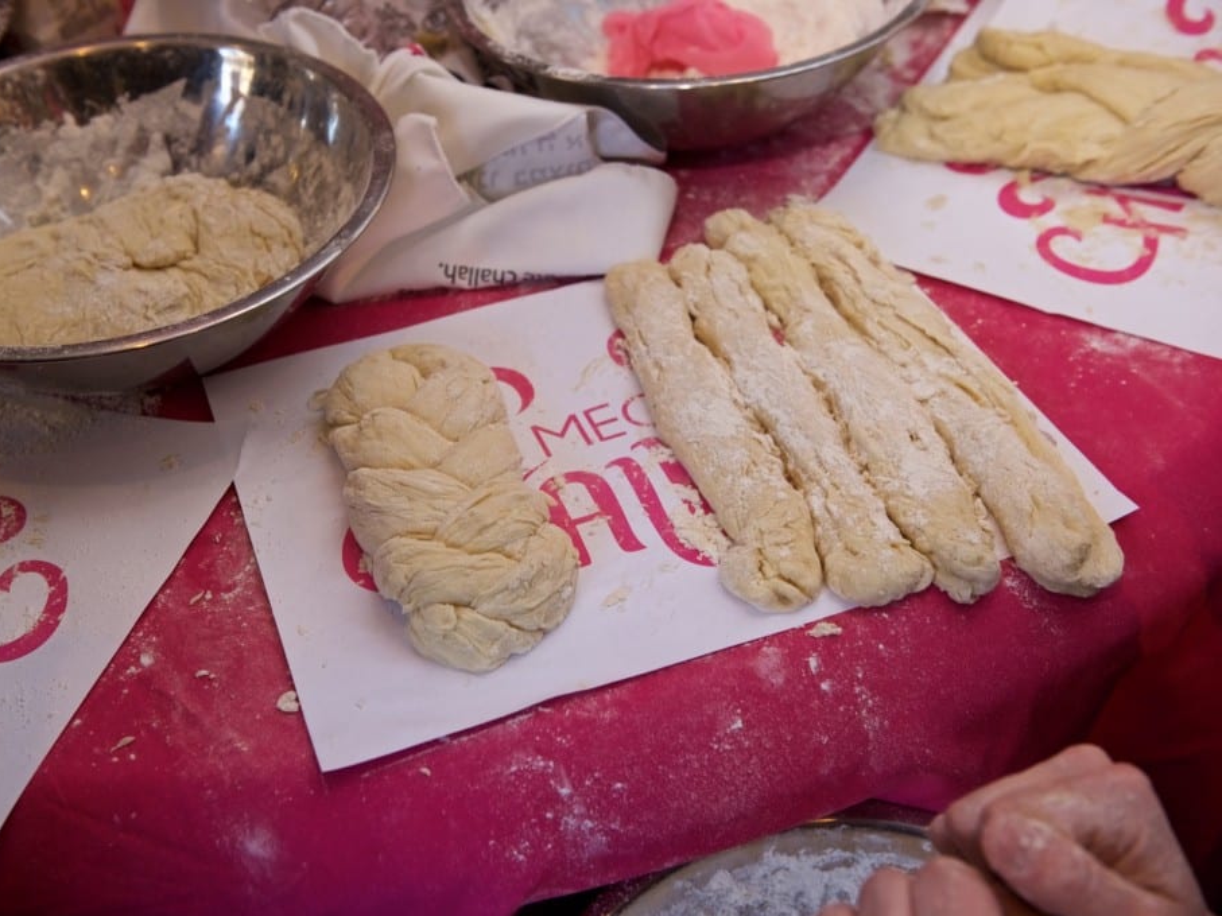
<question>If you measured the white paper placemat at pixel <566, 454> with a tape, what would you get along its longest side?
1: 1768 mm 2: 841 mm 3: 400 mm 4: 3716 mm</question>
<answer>3: 400 mm</answer>
